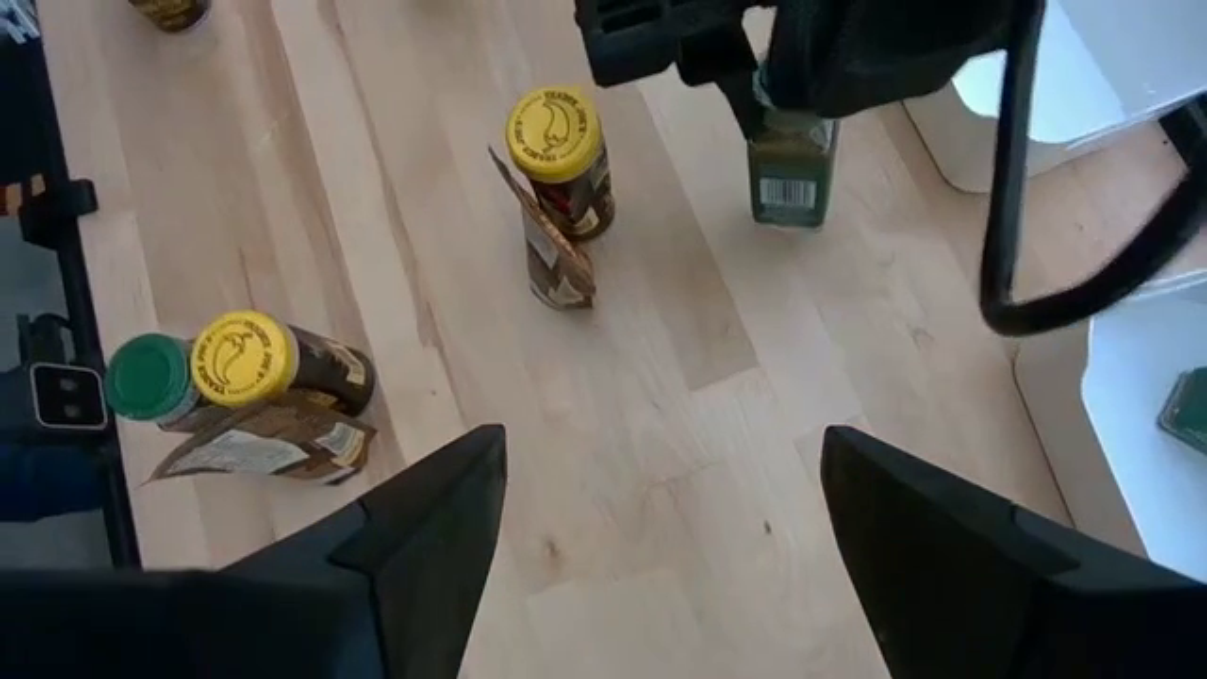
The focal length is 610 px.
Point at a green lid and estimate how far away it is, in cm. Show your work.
Location: (148, 387)
Endpoints: (148, 334), (148, 419)
Size in the image = 419 - 334 = 85 px
Physical size: about 4.3 cm
Depth = focal length * physical size / size in the image = 610 * 4.3 / 85 = 30.9 cm
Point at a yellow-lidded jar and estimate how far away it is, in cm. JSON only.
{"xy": [555, 131], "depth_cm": 30.7}
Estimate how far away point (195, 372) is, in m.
0.29
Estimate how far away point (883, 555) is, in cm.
8.5
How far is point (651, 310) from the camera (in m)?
0.40
